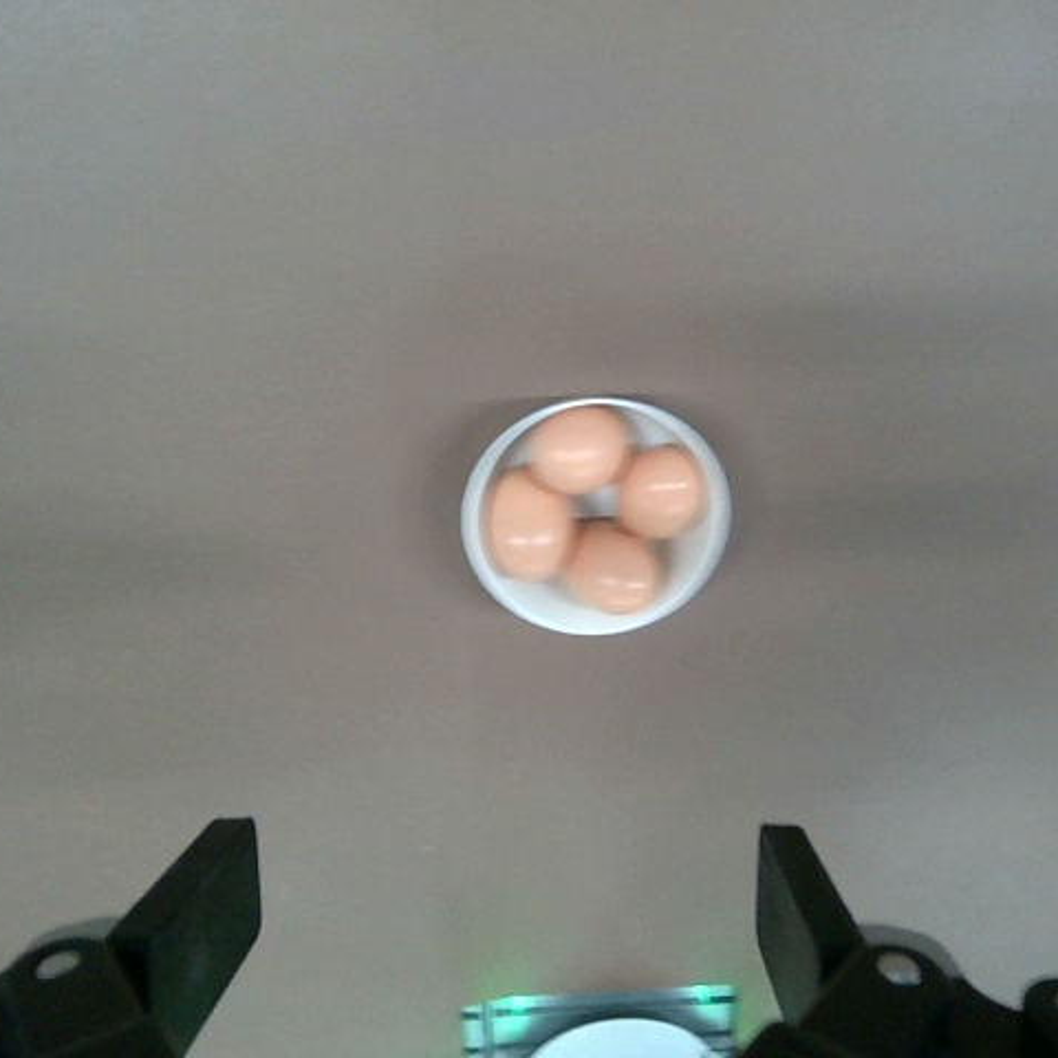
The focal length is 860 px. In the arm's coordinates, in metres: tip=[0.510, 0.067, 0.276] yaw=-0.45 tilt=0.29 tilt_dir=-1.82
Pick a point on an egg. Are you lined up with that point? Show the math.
Egg: pixel (530, 523)
Spot straight below the gripper: (509, 452)
Error right in the picture ~ 0.008 m
Error up in the picture ~ -0.028 m
Picture right, in the arm's axes = (cos(yaw), sin(yaw)) = (cos(-0.45), sin(-0.45)) = (0.900, -0.435)
Picture up, in the arm's axes = (-sin(yaw), cos(yaw)) = (0.435, 0.900)
Move = error right * picture right + error up * picture up = 0.008 * (0.900, -0.435) + (-0.028) * (0.435, 0.900) = (-0.005, -0.029) m
Goal = tip + move = (0.510, 0.067) + (-0.005, -0.029) = (0.505, 0.038) m
Length of the move = sqrt((-0.005)**2 + (-0.029)**2) = 0.029 m
Lined up (within 0.02 m)? 0.029 >= 0.02, so no
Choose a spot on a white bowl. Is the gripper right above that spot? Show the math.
White bowl: pixel (545, 605)
Spot straight below the gripper: (509, 452)
Error right in the picture ~ 0.015 m
Error up in the picture ~ -0.074 m
Picture right, in the arm's axes = (cos(yaw), sin(yaw)) = (cos(-0.45), sin(-0.45)) = (0.900, -0.435)
Picture up, in the arm's axes = (-sin(yaw), cos(yaw)) = (0.435, 0.900)
Move = error right * picture right + error up * picture up = 0.015 * (0.900, -0.435) + (-0.074) * (0.435, 0.900) = (-0.019, -0.073) m
Goal = tip + move = (0.510, 0.067) + (-0.019, -0.073) = (0.491, -0.006) m
Length of the move = sqrt((-0.019)**2 + (-0.073)**2) = 0.075 m
Lined up (within 0.02 m)? 0.075 >= 0.02, so no
